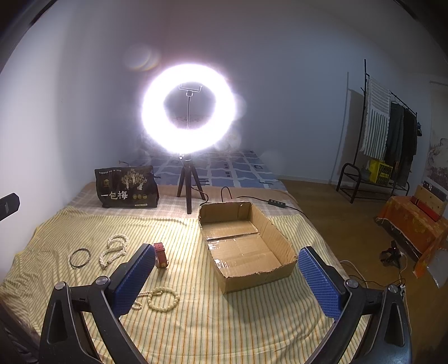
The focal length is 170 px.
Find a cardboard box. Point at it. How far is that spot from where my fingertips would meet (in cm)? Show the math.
Where the fingertips would meet: at (226, 242), depth ~ 12.9 cm
Cardboard box: at (249, 252), depth ~ 41.6 cm
Forward = object depth - fingertip depth = 41.6 - 12.9 = 28.7 cm
Right of the fingertips ~ 6.0 cm
Down from the fingertips ~ 10.8 cm
Distance = sqrt(forward**2 + right**2 + down**2) = sqrt(28.7**2 + 6.0**2 + 10.8**2) = 31.2 cm
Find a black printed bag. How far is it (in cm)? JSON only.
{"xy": [120, 186], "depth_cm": 52.8}
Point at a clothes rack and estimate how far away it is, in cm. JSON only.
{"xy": [369, 192], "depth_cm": 184.0}
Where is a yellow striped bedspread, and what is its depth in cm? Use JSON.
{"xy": [277, 321], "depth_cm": 24.6}
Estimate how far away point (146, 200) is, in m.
0.56
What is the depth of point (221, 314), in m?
0.26
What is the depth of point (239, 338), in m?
0.22
